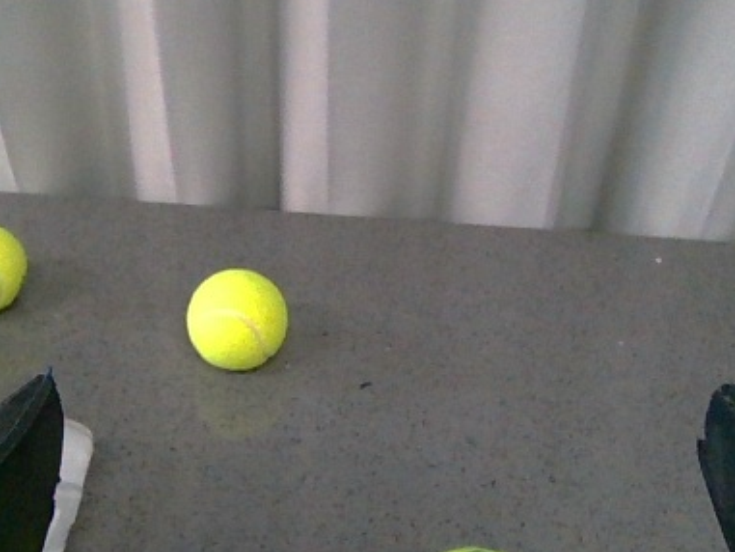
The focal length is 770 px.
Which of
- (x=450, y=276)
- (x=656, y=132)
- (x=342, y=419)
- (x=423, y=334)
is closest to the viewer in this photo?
(x=342, y=419)

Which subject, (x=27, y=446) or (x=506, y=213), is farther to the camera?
(x=506, y=213)

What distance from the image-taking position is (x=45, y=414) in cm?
9.2

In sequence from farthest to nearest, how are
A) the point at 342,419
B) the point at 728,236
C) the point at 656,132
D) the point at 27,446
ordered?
1. the point at 728,236
2. the point at 656,132
3. the point at 342,419
4. the point at 27,446

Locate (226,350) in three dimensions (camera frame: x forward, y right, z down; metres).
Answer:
(0.500, -0.092, 0.048)

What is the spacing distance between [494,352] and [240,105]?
31.5 centimetres

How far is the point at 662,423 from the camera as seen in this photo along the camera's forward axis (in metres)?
0.514

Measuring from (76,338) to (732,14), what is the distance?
56.2 cm

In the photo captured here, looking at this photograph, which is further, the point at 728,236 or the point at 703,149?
the point at 728,236

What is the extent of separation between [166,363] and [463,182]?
0.333 metres

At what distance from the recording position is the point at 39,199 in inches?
27.70

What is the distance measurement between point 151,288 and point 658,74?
0.464 metres

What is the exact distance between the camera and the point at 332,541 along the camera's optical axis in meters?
0.419

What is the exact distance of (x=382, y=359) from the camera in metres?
0.545

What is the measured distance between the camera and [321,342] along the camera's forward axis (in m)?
0.556

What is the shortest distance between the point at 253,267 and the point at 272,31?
0.654 feet

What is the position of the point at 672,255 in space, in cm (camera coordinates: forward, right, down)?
(69.2, 26.5, -1.9)

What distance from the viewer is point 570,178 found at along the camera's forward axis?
72.6 centimetres

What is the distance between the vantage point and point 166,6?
594mm

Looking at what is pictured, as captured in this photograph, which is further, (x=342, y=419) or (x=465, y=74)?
(x=465, y=74)

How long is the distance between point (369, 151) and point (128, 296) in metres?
0.250

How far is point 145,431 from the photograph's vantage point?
0.475 m

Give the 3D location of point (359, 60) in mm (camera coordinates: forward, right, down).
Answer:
(632, -7, -179)
